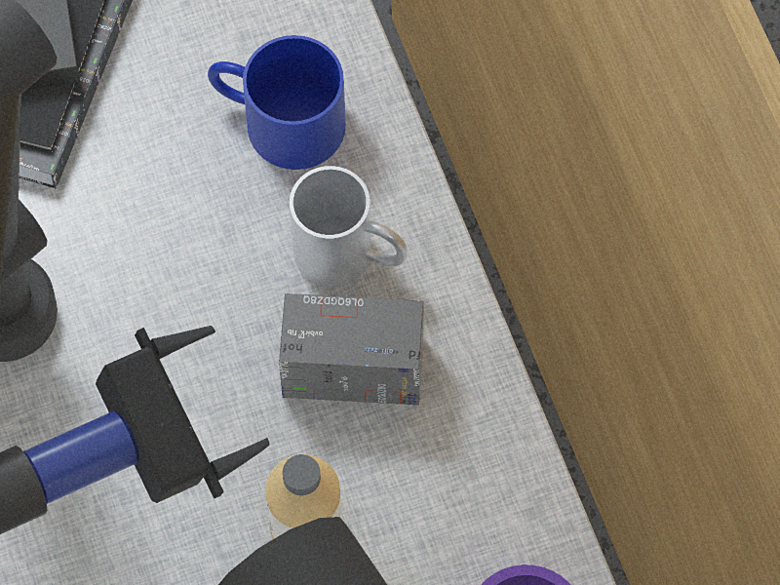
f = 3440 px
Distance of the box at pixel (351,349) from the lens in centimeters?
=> 282
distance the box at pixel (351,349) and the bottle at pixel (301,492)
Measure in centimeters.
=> 15
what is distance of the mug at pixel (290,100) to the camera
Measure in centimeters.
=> 299
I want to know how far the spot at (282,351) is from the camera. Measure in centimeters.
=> 282
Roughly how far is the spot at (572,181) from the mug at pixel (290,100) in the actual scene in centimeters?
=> 30
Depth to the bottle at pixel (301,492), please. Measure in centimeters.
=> 272
